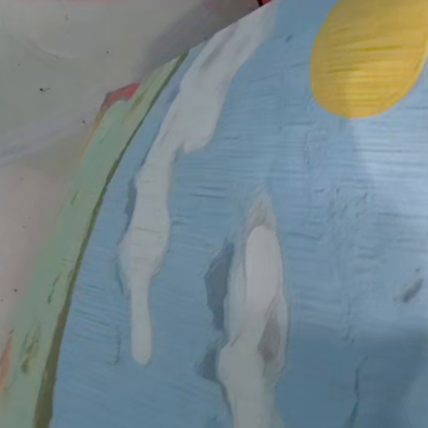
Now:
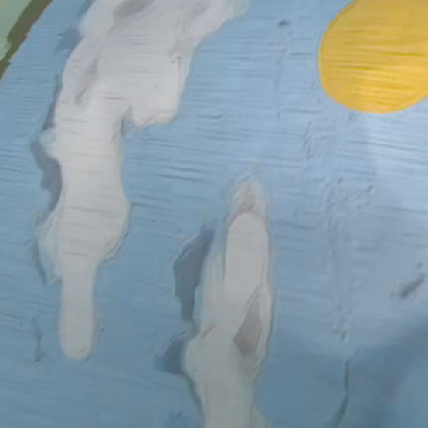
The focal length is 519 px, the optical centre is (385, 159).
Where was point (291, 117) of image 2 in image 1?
moved
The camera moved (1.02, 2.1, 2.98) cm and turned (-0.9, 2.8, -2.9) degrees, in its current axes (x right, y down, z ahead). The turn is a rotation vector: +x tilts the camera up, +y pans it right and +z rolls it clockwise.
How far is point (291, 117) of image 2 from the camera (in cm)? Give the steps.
Same point in image 1: it moved, so can't triangulate
Estimated depth ≈ 11.6 cm
